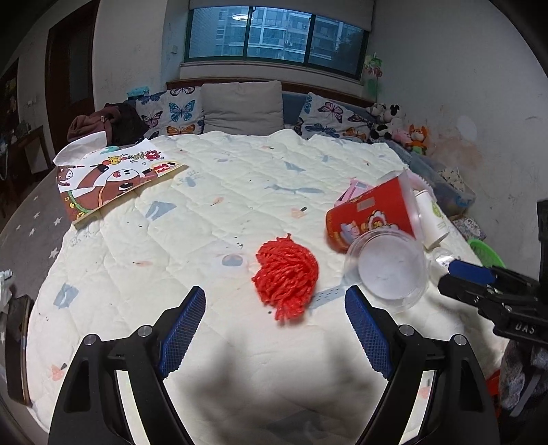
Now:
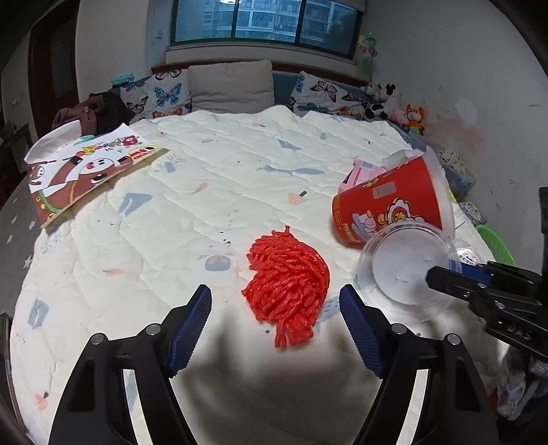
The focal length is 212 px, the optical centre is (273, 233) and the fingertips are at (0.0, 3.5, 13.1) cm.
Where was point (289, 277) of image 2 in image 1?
[288, 266]
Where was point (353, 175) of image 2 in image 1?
[348, 193]
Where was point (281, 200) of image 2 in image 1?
[284, 214]
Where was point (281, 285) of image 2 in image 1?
[281, 272]
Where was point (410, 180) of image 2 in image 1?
[386, 195]
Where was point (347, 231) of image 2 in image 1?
[337, 238]
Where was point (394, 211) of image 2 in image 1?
[373, 220]
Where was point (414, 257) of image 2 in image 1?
[391, 259]
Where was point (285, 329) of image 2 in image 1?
[283, 307]
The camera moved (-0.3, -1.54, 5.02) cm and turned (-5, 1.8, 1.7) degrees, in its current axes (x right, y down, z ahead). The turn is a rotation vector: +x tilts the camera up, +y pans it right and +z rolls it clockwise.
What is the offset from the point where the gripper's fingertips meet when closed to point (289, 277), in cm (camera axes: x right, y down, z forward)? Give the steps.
In image 1: (288, 266)
Lens distortion: small
Corrected for the turn = (288, 266) rotated by (5, -1.8, -1.7) degrees = (282, 247)
Disparity in y = 247 - 277 = -30 px
Pixels from centre = 247 - 233 = 14 px
Depth = (focal length × move down - pixels from centre × move ahead) / disparity = (212 × (-1.54) - 14 × 5.02) / (-30) = (-326.48 - 70.28) / (-30) = -396.76 / (-30) = 13.2 cm
Right of the camera = (x - centre x) × depth / focal length = (289 - 273) × 13.2 / 212 = 1.0 cm
Down from the camera = (y - centre y) × depth / focal length = (277 - 233) × 13.2 / 212 = 2.7 cm
Offset = (right, down, depth) - fingertips = (1.0, 2.7, 13.2) - (0.0, 3.5, 13.1) = (1.0, -0.8, 0.1) cm
If I closed now, would that point be between the fingertips? yes
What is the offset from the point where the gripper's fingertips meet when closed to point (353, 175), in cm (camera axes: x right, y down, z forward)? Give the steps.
In image 1: (348, 193)
Lens distortion: too large to triangulate
Depth ≈ 28.2 cm
Right of the camera ≈ 11.6 cm
Down from the camera ≈ -8.4 cm
Offset = (right, down, depth) - fingertips = (11.6, -8.4, 28.2) - (0.0, 3.5, 13.1) = (11.6, -11.9, 15.1) cm
If I closed now, would that point be between the fingertips? no
